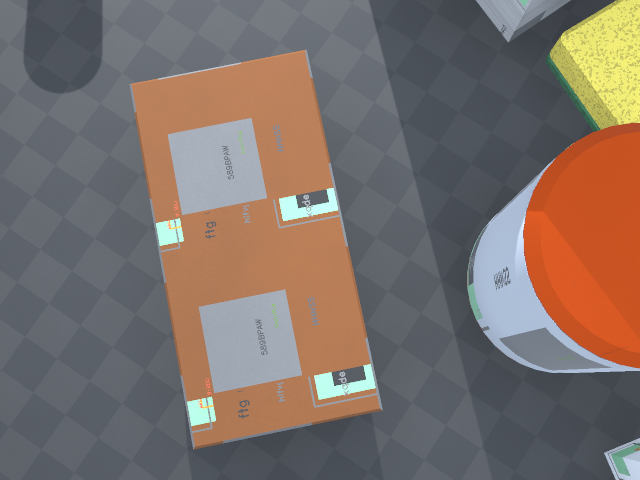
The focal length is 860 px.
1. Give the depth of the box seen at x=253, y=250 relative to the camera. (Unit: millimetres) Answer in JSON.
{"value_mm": 281}
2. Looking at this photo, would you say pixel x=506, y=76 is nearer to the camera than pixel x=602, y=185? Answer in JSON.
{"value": false}
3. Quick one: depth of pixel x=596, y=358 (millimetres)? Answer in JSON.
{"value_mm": 254}
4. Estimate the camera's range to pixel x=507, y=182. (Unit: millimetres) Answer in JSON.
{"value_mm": 366}
